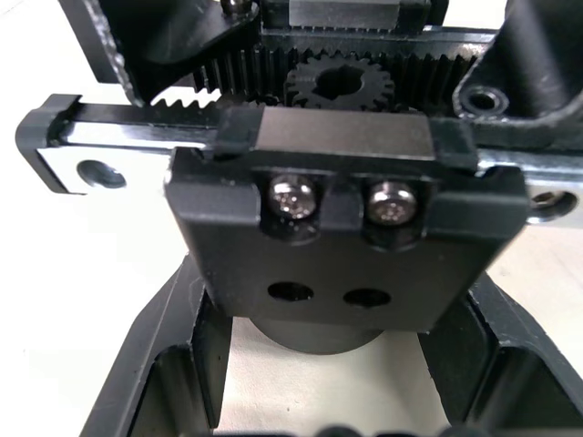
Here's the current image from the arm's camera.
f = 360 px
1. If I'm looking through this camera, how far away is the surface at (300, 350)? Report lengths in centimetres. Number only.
9.2
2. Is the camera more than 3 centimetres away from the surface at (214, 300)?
yes
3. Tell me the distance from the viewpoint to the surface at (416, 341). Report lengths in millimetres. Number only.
92
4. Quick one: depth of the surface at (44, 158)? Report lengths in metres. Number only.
0.060
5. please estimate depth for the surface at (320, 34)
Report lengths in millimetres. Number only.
70
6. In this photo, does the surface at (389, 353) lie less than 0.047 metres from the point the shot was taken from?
no
